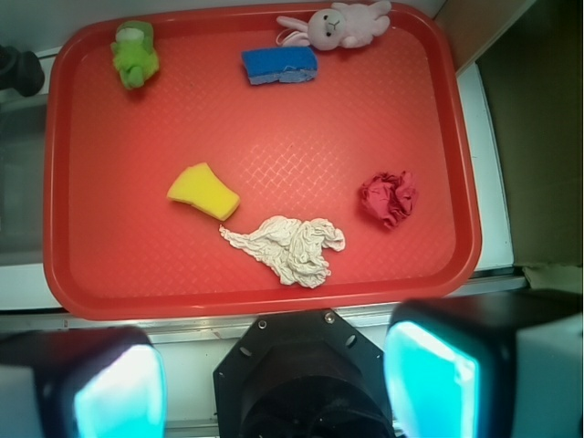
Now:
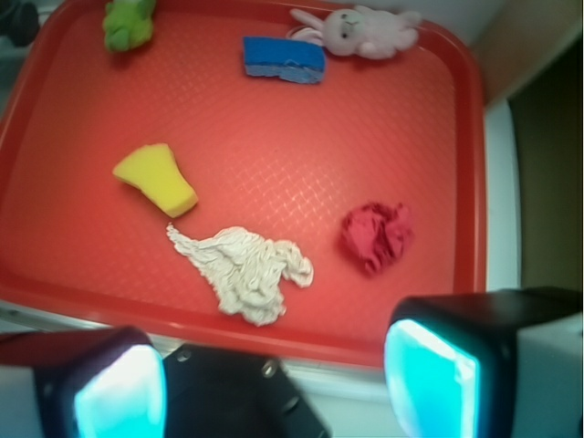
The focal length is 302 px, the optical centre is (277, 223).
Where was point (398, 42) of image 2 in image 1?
[374, 30]
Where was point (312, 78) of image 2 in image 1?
[308, 77]
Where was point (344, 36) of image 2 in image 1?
[328, 34]
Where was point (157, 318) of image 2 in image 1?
[233, 302]
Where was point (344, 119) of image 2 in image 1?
[341, 106]
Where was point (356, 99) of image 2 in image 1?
[347, 86]
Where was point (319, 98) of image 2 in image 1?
[317, 91]
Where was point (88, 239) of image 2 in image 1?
[156, 254]
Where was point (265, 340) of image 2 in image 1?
[321, 297]
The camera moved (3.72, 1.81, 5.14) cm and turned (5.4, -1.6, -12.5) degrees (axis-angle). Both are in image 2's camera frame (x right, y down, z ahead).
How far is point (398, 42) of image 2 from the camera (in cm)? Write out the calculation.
Match in image 1: (374, 30)
Lens distortion: too large to triangulate
Depth by eye: about 26.3 cm
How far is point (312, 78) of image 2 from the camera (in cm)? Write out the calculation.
Match in image 1: (308, 77)
Lens distortion: small
Without the rotation = (308, 77) rotated by (-5.4, 1.6, 12.5) degrees = (342, 120)
Shift in y = 120 - 78 = 42 px
Pixels from centre = 120 - 223 = -103 px
Depth = (focal length * move down - pixels from centre * move ahead) / shift = (302 * 1.81 - (-103) * 5.14) / 42 = (546.62 - (-529.42)) / 42 = 1076.04 / 42 = 25.6 cm
